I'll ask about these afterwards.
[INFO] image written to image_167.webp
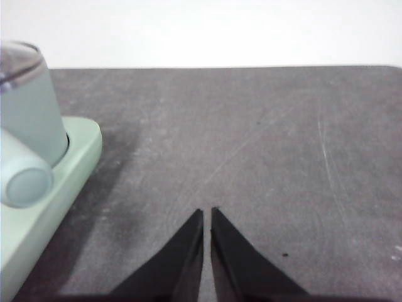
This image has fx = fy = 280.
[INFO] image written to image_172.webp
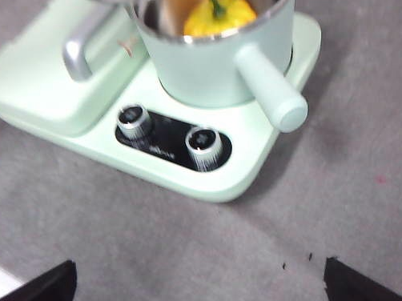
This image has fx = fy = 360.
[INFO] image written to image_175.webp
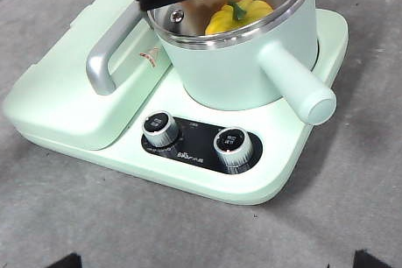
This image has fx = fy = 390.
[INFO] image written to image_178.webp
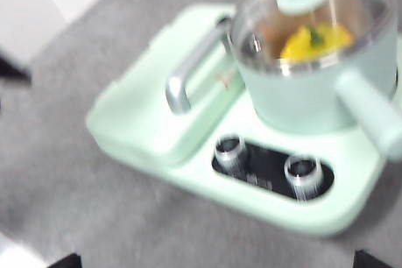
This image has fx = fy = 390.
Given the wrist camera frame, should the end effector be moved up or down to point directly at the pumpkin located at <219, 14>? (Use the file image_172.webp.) up
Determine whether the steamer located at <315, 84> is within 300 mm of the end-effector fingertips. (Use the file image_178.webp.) yes
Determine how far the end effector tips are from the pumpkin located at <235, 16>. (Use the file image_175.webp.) ~318 mm
